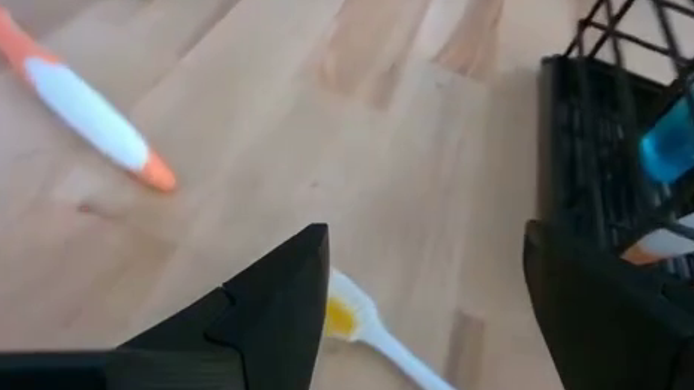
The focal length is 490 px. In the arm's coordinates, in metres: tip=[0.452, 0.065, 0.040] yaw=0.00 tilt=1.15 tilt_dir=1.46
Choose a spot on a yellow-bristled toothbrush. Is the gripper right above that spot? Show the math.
Yellow-bristled toothbrush: at (75, 102)
Going straight down, the gripper lands at: (386, 339)
Error right in the picture: about -0.110 m
Error up in the picture: about 0.063 m
Picture right, in the arm's axes = (cos(yaw), sin(yaw)) = (cos(0.00), sin(0.00)) = (1.000, 0.000)
Picture up, in the arm's axes = (-sin(yaw), cos(yaw)) = (0.000, 1.000)
Move = error right * picture right + error up * picture up = -0.110 * (1.000, 0.000) + 0.063 * (0.000, 1.000) = (-0.110, 0.063) m
Target = tip + move = (0.452, 0.065) + (-0.110, 0.063) = (0.342, 0.128) m
Distance to move = sqrt((-0.110)^2 + 0.063^2) = 0.127 m
Lined up (within 0.02 m)? 0.127 >= 0.02, so no
